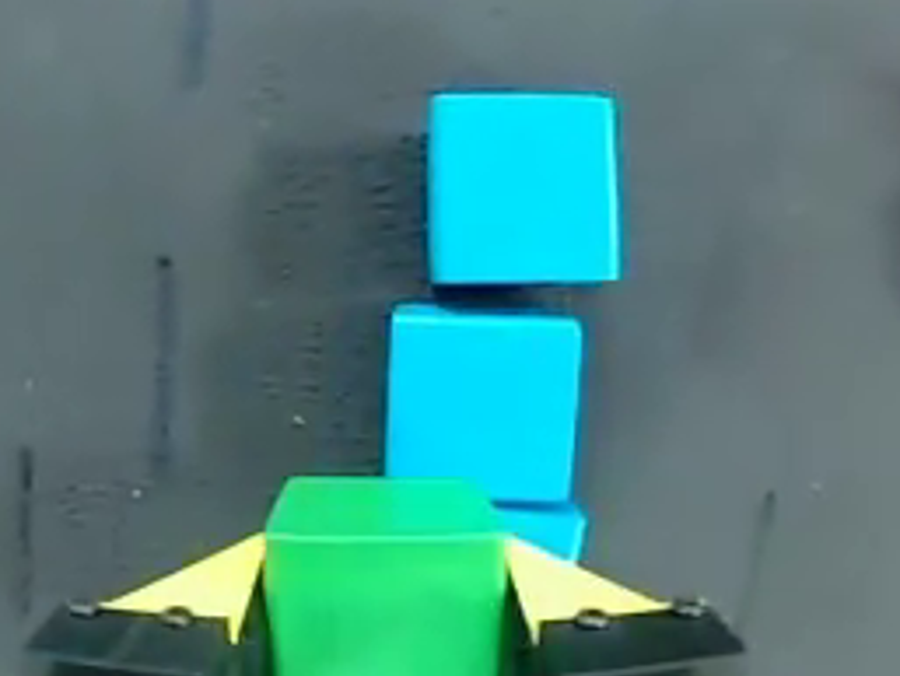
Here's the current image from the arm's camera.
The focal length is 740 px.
Please check if the blue cube seen at (527, 208)'s width goes beyond 0.01 meters.
=> yes
Which has more distance from the camera: the blue cube seen at (527, 208) or the green cube seen at (386, 569)?
=> The blue cube is deeper.
